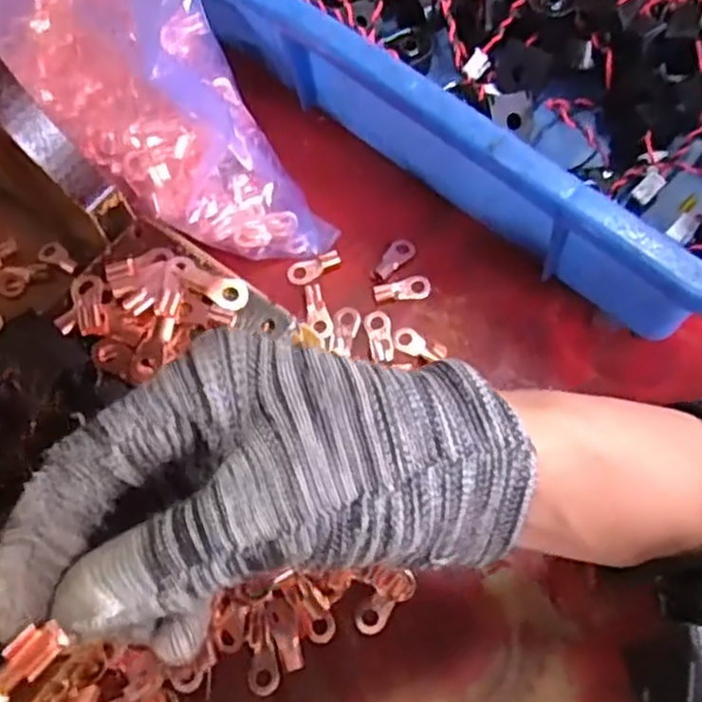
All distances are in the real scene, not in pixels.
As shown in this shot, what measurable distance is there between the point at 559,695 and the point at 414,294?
172 mm

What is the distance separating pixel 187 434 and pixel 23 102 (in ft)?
0.508

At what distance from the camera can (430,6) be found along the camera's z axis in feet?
1.241

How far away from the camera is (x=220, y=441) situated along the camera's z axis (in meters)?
0.185

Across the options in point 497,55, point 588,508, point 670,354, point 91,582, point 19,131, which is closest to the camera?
point 91,582

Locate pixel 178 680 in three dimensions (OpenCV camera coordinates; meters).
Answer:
(-0.065, 0.124, 0.281)

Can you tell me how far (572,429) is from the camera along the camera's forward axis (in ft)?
0.642

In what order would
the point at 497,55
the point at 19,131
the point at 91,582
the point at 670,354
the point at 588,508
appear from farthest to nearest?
the point at 497,55, the point at 670,354, the point at 19,131, the point at 588,508, the point at 91,582

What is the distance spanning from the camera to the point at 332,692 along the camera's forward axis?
0.273 metres

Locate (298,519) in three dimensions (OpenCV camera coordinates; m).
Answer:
(-0.012, 0.038, 0.168)

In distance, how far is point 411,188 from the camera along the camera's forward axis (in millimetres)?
367

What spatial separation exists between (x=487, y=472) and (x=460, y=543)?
1.01 inches

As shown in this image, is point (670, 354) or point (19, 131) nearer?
point (19, 131)

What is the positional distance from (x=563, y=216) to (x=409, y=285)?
0.293 ft

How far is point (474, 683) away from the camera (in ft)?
0.895

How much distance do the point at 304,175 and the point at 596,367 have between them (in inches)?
6.69

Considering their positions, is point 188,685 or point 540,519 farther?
point 188,685

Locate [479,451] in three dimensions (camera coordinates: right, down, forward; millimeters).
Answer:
(31, 24, 183)

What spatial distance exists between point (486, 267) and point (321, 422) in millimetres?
189

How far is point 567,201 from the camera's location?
0.867 ft

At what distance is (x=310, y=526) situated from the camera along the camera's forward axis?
0.169m

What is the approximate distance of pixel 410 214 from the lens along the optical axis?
1.176 feet
